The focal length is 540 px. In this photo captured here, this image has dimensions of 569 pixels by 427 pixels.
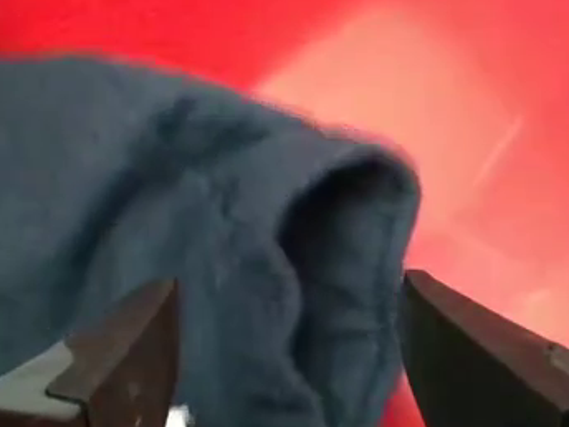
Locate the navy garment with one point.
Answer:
[252,270]

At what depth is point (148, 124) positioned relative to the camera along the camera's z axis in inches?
7.15

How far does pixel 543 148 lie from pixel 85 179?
17.8 centimetres

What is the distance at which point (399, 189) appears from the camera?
18.5cm

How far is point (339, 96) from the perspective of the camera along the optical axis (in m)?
0.22

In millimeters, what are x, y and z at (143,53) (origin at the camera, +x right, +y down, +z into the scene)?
(-61, -68, 222)

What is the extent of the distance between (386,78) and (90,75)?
0.12 meters

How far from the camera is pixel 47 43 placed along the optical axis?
22.2 centimetres

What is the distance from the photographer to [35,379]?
0.06 m

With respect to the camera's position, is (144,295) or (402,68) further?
(402,68)

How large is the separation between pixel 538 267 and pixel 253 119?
11.9 cm

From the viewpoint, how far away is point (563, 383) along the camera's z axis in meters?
0.07

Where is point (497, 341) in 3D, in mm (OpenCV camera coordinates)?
(29, 18, 77)

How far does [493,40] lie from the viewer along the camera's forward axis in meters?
0.24

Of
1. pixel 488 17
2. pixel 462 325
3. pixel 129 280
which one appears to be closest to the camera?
pixel 462 325

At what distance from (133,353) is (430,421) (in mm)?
53

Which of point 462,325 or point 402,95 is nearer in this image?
point 462,325

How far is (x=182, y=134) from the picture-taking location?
0.606 feet
